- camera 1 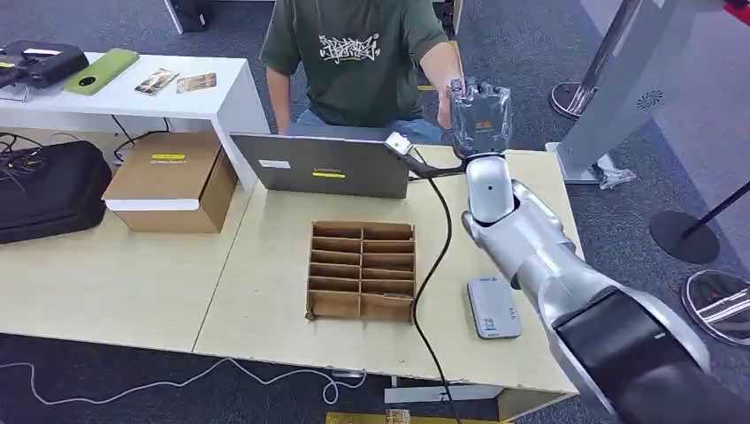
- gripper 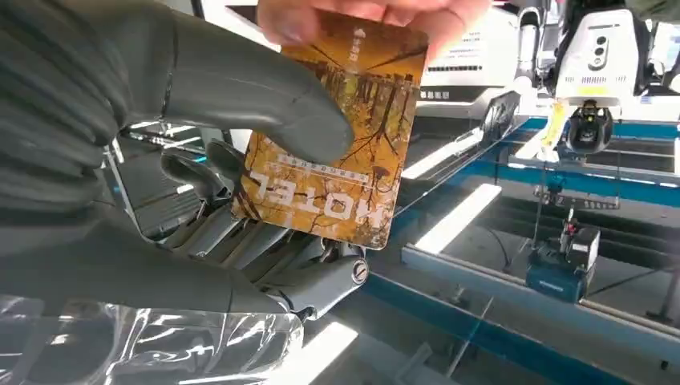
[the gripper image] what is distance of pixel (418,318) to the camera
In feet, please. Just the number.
7.5

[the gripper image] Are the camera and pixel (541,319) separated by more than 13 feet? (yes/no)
No.

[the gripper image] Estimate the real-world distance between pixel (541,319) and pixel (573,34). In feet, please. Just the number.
4.8

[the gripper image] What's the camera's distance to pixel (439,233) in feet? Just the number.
8.8

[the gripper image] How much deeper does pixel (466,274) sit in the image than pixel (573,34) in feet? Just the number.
2.7

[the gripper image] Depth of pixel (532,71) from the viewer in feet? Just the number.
5.3

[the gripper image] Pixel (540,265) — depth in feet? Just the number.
5.9

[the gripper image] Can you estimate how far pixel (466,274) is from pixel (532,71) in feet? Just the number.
4.2

